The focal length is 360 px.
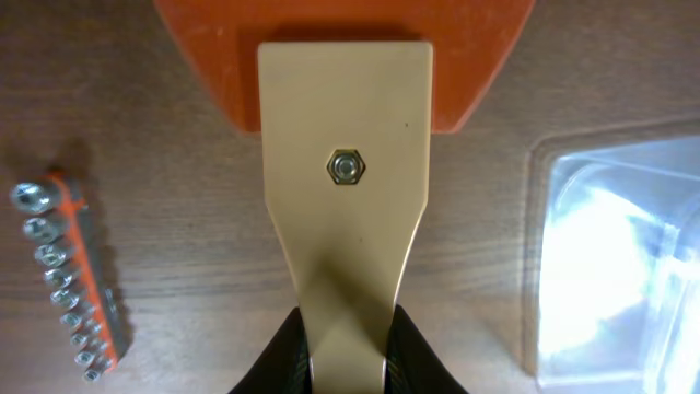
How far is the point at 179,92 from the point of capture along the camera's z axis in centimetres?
17.5

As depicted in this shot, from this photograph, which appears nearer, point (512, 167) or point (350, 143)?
point (350, 143)

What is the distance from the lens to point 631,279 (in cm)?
21.4

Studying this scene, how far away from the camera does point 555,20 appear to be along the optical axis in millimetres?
170

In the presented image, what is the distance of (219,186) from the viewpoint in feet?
0.622

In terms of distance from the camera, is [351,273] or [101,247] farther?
[101,247]

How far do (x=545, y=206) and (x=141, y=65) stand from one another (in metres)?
0.223

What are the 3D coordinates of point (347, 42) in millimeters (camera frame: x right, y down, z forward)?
(-1, -30, 67)

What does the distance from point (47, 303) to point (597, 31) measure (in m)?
0.335

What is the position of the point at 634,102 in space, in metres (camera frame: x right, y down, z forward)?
(0.147, -0.050, 0.182)

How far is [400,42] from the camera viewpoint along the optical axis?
67 mm

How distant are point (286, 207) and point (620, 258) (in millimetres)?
223

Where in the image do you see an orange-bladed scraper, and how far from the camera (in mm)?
[345, 142], 71 mm

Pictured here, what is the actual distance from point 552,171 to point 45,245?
0.266 metres

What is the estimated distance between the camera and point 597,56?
0.175m

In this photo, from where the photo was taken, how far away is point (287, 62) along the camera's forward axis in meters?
0.068

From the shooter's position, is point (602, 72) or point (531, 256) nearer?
point (602, 72)

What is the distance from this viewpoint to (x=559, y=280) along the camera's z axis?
0.213 meters

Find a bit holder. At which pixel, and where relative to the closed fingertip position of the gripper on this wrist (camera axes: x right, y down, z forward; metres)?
(67, 273), offset (-0.147, 0.005, 0.088)
